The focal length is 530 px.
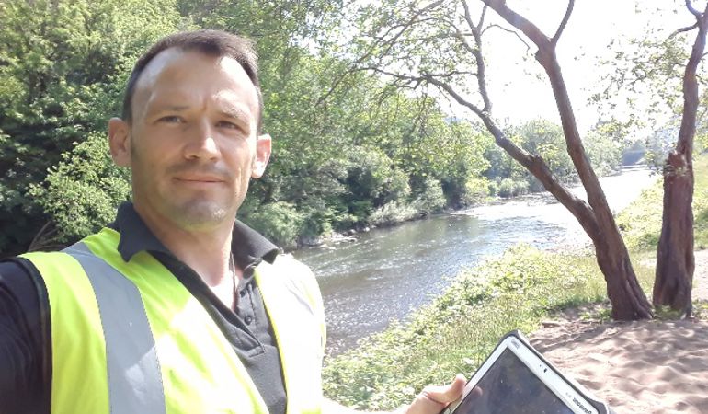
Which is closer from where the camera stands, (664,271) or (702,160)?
(664,271)

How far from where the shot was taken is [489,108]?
8938 millimetres

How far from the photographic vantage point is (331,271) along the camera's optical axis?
753 inches

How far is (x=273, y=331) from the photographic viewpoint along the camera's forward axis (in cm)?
138

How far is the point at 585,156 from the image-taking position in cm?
775

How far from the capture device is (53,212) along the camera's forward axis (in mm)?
16938

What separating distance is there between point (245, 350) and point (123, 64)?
65.9 feet

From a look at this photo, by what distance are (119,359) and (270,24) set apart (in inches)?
325

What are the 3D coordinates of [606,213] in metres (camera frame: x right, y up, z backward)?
(3.63, -0.10, -7.61)

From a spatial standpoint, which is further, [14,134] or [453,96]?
[14,134]

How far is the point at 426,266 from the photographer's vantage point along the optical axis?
18.6 meters

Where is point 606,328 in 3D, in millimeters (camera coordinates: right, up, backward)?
(3530, -1704, -7398)

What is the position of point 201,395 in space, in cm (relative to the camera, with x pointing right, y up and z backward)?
(-31, -38, -106)

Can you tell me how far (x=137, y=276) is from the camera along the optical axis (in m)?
1.17

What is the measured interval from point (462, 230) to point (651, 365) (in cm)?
2190

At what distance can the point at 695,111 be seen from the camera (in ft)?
26.0

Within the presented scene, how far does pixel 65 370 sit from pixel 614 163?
84150 millimetres

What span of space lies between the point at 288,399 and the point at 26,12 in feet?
73.0

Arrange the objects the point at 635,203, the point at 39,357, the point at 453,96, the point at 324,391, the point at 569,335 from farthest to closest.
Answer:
1. the point at 635,203
2. the point at 453,96
3. the point at 569,335
4. the point at 324,391
5. the point at 39,357

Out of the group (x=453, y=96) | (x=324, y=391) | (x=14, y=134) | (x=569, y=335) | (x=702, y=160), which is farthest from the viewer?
(x=702, y=160)

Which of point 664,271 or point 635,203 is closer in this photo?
point 664,271

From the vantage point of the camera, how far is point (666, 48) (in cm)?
871

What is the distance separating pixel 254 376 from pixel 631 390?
517cm
